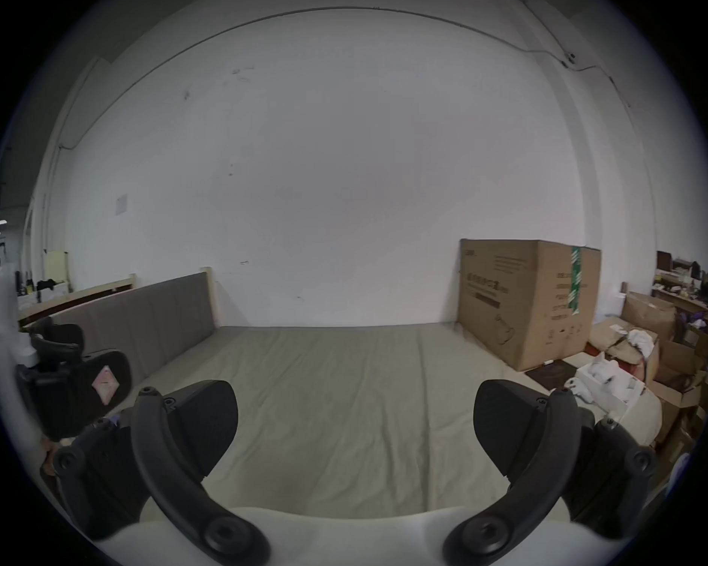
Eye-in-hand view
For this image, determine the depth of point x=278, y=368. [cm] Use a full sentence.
Point x=278, y=368 has a depth from the camera of 74.0 cm.

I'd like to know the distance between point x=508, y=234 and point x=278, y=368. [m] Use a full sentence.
Going straight from point x=508, y=234 to point x=278, y=368 covers 1.461 m.

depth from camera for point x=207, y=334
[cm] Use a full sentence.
The depth of point x=207, y=334 is 102.0 cm.

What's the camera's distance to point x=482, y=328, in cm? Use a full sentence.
The distance from the camera to point x=482, y=328 is 90.3 cm.

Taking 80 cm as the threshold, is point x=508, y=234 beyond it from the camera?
Yes

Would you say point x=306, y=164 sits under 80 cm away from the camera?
No

